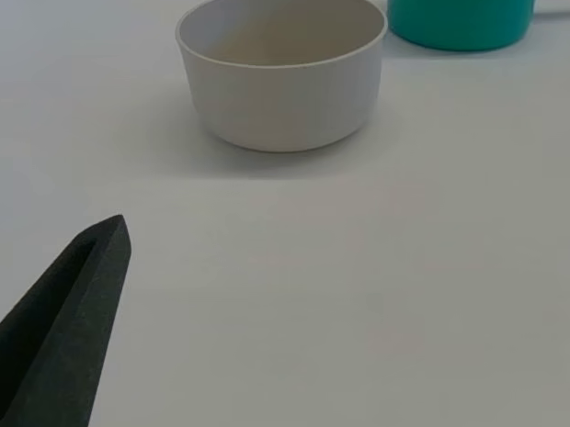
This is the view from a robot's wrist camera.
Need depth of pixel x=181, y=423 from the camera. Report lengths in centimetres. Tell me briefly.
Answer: The depth is 20.7 cm.
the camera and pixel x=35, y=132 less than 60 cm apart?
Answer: Yes
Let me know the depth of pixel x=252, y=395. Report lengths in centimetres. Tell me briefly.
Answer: The depth is 21.5 cm.
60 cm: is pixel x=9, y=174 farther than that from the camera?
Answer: No
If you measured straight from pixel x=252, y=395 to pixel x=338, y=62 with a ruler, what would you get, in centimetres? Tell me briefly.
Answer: Around 17.0 cm, point to point.
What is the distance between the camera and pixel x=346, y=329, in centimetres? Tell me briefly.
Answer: Estimated at 23.6 cm.
